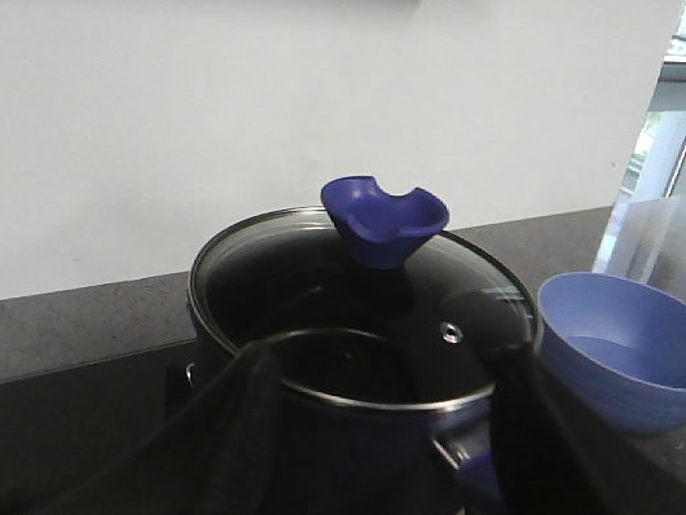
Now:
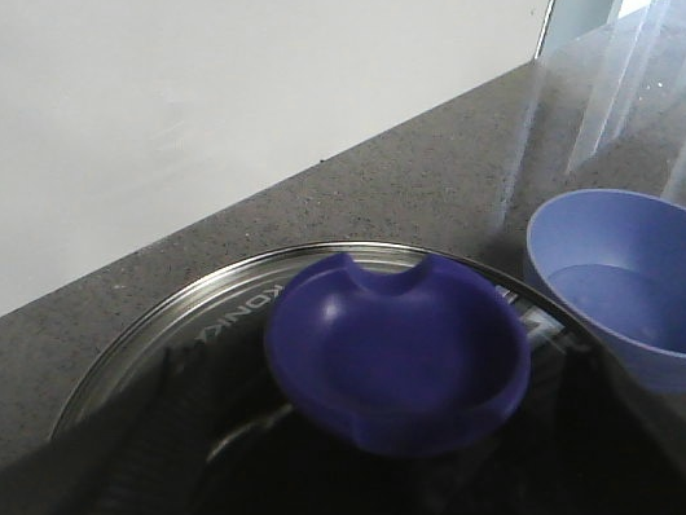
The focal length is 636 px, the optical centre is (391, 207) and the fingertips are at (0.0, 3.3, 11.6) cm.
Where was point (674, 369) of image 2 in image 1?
[635, 393]
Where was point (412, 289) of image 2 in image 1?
[401, 199]
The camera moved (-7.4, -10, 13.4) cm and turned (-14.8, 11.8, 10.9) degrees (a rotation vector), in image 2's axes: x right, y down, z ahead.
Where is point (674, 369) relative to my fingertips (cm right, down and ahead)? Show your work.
In image 1: (635, 393)
Lens distortion: small
Corrected for the turn = (635, 393) rotated by (14.8, -11.8, -10.9) degrees = (502, 186)
Disparity in y = 186 − 369 = -183 px
Pixels from centre = 186 − 207 = -21 px
Depth = (focal length × move down − pixels from centre × move ahead) ÷ disparity = (636 × (-10) − (-21) × 13.4) ÷ (-183) = (-6360 − (-281.4)) ÷ (-183) = -6078.6 ÷ (-183) = 33.2 cm
Right of the camera ≈ 14.6 cm
Down from the camera ≈ 8.4 cm
From the fingertips = (right, down, depth) − fingertips = (14.6, 8.4, 33.2) − (0.0, 3.3, 11.6) = (14.6, 5.1, 21.6) cm
If I closed now, would that point be between the fingertips? no
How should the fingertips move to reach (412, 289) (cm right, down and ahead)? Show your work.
In image 1: (401, 199)
Lens distortion: small
Corrected for the turn = (401, 199) rotated by (14.8, -11.8, -10.9) degrees = (248, 40)
Disparity in y = 40 − 289 = -249 px
Pixels from centre = 40 − 207 = -167 px
Depth = (focal length × move down − pixels from centre × move ahead) ÷ disparity = (636 × (-10) − (-167) × 13.4) ÷ (-249) = (-6360 − (-2237.8)) ÷ (-249) = -4122.2 ÷ (-249) = 16.6 cm
Right of the camera = (x − centre x) × depth ÷ focal length = (412 − 391) × 16.6 ÷ 636 = 0.5 cm
Down from the camera = (y − centre y) × depth ÷ focal length = (289 − 207) × 16.6 ÷ 636 = 2.1 cm
From the fingertips = (right, down, depth) − fingertips = (0.5, 2.1, 16.6) − (0.0, 3.3, 11.6) = (0.5, -1.2, 5.0) cm
If I closed now, would that point be between the fingertips? no
